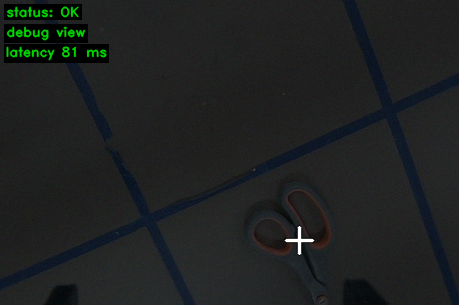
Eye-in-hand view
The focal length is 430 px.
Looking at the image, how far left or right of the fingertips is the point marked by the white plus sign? Right: 10.1 cm.
